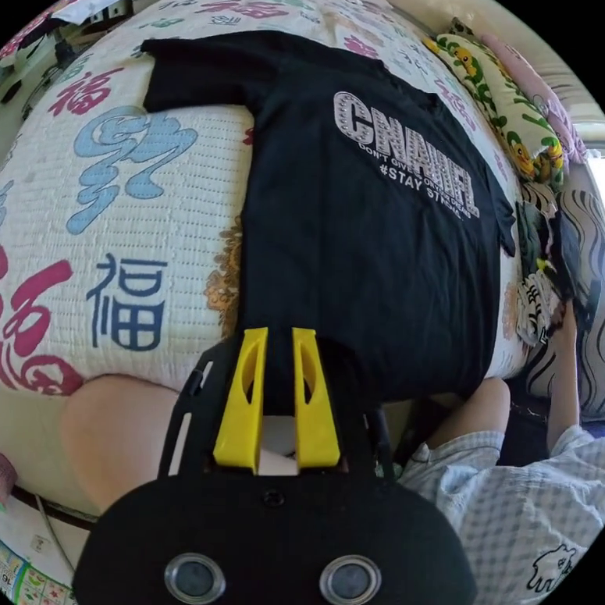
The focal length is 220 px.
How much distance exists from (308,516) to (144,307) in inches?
8.11

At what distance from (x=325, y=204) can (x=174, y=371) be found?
9.86 inches

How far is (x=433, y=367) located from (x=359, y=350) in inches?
7.31

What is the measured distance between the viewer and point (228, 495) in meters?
0.04

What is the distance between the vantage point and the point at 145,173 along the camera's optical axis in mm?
176

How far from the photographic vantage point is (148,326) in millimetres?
171

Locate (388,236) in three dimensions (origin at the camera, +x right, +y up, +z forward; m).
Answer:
(0.118, 0.090, 0.285)

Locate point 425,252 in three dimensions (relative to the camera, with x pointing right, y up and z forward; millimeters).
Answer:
(193, 80, 314)

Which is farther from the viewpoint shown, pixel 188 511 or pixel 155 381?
pixel 155 381

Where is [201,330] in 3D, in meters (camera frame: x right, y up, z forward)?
(-0.097, -0.026, 0.194)

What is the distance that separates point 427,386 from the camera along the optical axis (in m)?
0.36

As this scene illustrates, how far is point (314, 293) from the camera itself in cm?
24.2

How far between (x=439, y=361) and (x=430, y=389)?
0.07 metres

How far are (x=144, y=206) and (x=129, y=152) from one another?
0.08 meters

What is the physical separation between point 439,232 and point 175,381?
1.425ft

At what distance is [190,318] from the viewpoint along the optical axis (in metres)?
0.19

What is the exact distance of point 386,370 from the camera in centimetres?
29.6

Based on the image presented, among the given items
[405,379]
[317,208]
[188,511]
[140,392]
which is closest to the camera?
[188,511]

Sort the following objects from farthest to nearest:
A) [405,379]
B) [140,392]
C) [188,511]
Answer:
[405,379]
[140,392]
[188,511]

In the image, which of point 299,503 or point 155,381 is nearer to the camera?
point 299,503

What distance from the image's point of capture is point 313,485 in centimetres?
4.4

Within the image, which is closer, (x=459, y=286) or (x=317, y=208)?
(x=317, y=208)

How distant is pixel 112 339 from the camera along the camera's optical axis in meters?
0.15
